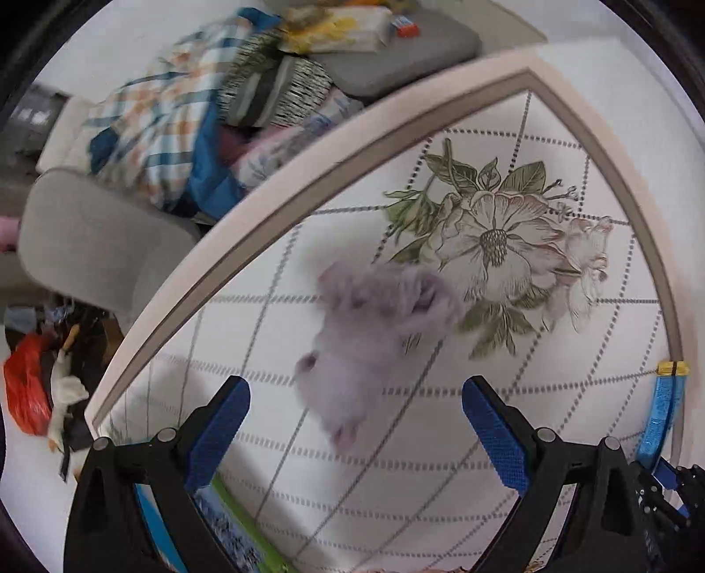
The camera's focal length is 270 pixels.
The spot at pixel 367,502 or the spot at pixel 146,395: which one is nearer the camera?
spot at pixel 367,502
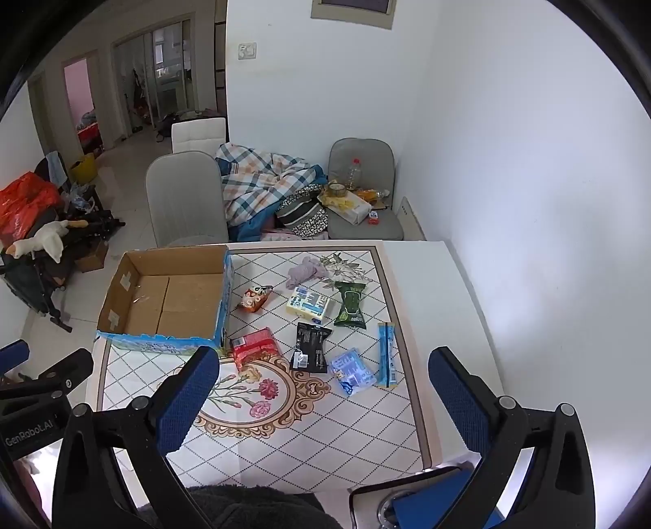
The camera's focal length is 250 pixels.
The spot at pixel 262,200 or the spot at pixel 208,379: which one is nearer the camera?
spot at pixel 208,379
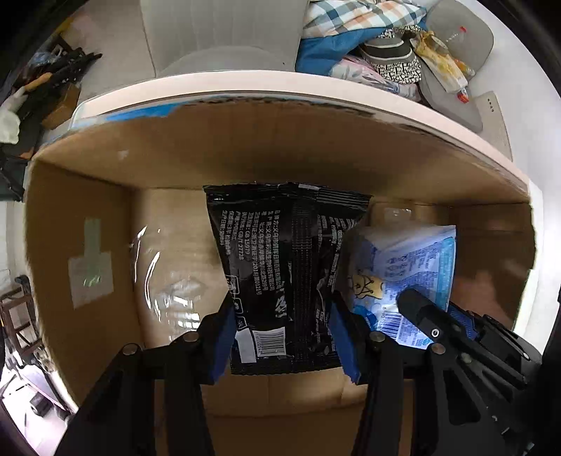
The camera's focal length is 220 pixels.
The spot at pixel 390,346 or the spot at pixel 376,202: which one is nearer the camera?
spot at pixel 390,346
